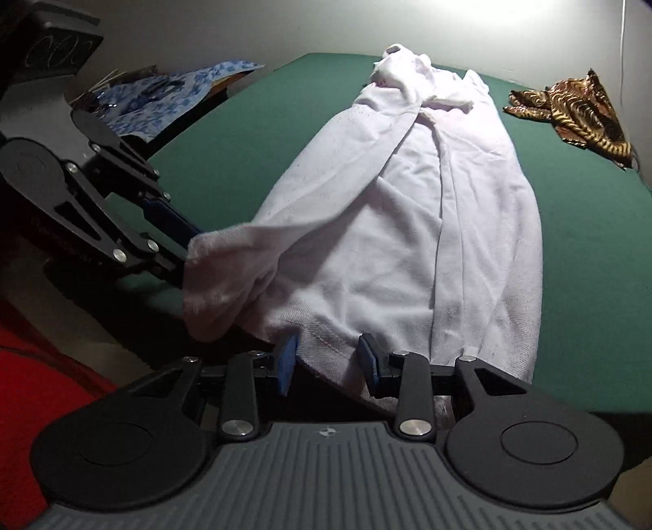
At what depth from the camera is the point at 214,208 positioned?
0.876ft

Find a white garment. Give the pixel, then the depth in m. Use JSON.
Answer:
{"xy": [408, 228], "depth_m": 0.200}

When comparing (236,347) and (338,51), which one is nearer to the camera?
(236,347)

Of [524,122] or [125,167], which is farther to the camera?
[524,122]

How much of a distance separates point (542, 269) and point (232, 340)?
0.797 feet

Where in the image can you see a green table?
[591, 252]

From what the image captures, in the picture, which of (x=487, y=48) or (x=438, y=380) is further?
(x=487, y=48)

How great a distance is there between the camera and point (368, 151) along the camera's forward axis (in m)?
0.263

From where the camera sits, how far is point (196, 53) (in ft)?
2.557

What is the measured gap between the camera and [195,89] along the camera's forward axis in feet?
1.859

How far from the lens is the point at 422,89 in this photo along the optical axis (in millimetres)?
384

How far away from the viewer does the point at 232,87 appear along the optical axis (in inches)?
33.57

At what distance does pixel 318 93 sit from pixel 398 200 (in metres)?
0.360

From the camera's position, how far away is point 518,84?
0.597 meters

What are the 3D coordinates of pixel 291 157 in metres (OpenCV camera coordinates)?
(-0.041, -0.121, 0.317)

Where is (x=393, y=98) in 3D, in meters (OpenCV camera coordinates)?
(0.087, -0.231, 0.361)

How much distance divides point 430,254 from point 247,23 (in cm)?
93.2

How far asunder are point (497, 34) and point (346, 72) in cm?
44.0

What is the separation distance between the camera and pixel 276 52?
29.29 inches
